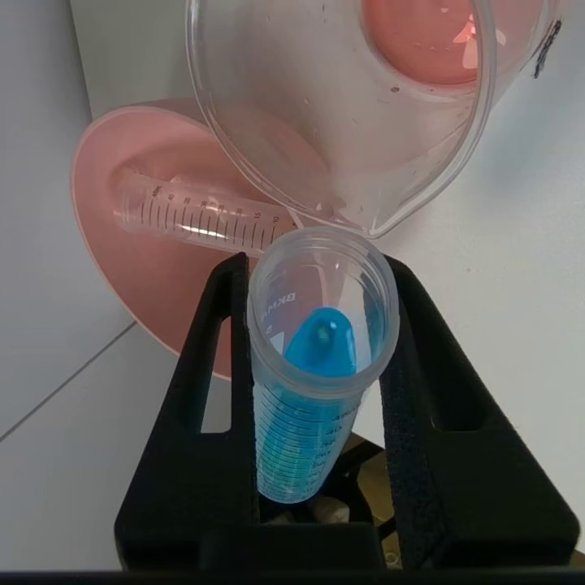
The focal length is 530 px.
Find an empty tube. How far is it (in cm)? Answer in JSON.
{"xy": [200, 219], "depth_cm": 26.5}
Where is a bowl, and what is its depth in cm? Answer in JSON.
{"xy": [119, 244], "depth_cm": 30.0}
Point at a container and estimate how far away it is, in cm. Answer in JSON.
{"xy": [354, 122], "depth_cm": 24.8}
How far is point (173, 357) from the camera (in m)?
0.571
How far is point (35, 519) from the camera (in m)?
0.459
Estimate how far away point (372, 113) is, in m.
0.241
